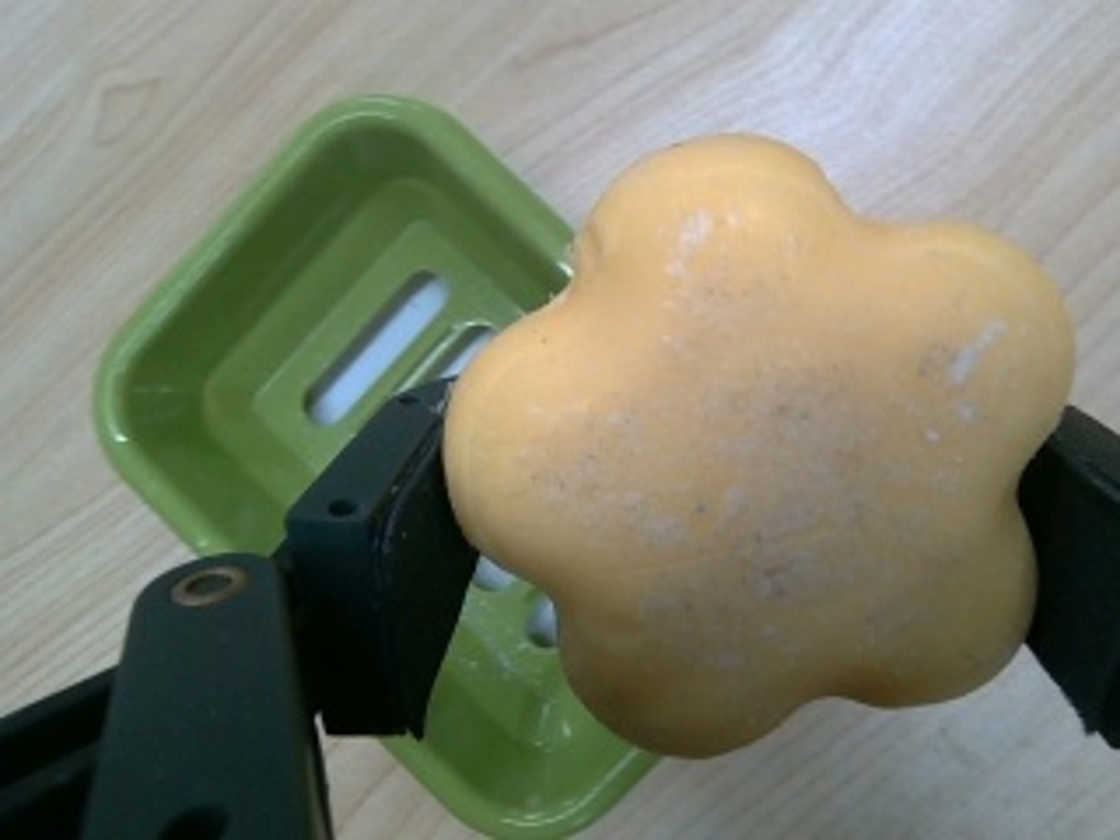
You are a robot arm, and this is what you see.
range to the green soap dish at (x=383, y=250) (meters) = 0.164
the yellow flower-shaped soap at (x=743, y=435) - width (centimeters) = 6.2
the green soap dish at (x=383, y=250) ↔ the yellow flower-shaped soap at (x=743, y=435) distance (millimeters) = 121
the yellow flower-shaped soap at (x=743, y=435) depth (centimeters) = 7.0
